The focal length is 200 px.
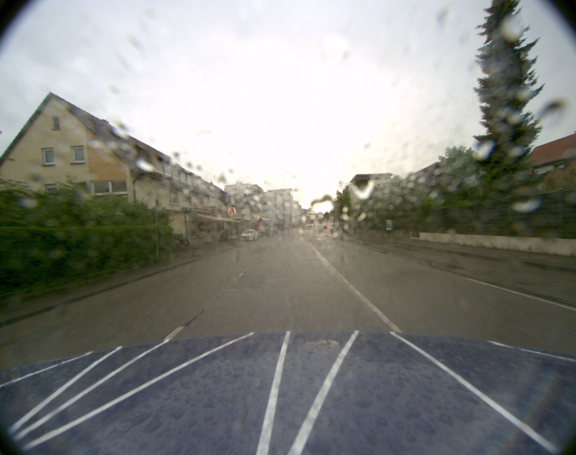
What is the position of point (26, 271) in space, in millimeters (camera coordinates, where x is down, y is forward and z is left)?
(1015, 4975, 6461)

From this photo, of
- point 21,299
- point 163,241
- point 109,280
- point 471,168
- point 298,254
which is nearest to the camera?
point 21,299

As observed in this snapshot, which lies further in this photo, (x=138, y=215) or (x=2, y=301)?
(x=138, y=215)

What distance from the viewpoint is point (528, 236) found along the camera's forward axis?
897 cm

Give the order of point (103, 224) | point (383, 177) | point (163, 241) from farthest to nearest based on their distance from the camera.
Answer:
1. point (383, 177)
2. point (163, 241)
3. point (103, 224)

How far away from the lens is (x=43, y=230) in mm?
5804

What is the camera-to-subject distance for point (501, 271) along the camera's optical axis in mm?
9706

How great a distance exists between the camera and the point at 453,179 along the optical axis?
3024 cm

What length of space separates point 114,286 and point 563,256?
1551 centimetres

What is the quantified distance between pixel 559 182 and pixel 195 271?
20.6 meters

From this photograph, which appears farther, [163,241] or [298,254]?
[298,254]

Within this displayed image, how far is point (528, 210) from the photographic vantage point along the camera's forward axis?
9202 millimetres

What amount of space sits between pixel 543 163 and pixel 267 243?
32.8 metres

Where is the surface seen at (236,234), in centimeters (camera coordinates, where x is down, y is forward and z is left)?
(75, 3410, 882)

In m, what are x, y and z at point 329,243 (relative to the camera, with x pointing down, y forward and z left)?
(1.33, 19.98, -3.95)

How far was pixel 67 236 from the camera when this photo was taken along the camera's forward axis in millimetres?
5882

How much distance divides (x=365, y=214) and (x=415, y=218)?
7.74 meters

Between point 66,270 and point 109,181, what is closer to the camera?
point 66,270

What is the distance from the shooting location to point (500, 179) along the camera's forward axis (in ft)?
39.9

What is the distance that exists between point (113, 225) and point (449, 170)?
4101 centimetres

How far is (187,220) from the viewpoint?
730 inches

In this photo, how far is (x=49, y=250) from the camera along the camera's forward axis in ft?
17.7

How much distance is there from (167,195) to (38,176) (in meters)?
8.14
